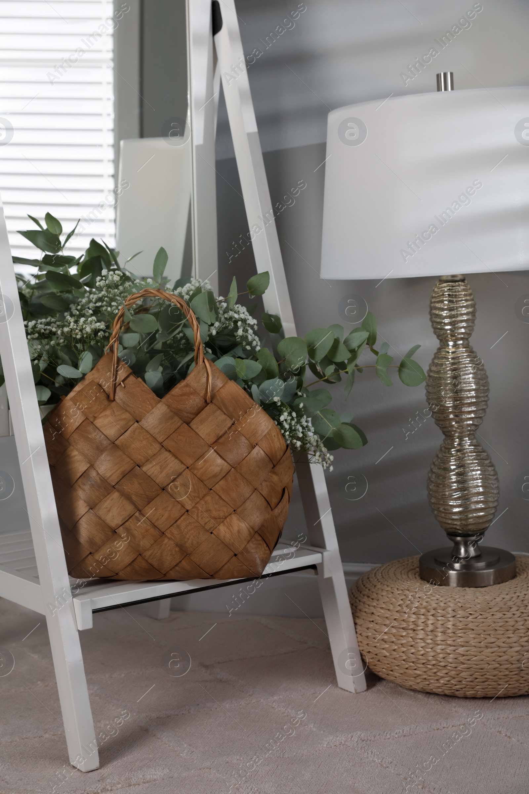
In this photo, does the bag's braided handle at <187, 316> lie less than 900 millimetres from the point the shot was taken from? No
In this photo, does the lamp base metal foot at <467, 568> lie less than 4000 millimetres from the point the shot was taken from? Yes
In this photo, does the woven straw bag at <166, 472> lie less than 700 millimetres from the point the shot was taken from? No
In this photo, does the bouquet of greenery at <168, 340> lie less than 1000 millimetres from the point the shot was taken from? No
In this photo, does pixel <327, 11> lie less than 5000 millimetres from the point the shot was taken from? Yes
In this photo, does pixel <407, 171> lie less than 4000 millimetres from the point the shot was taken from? Yes
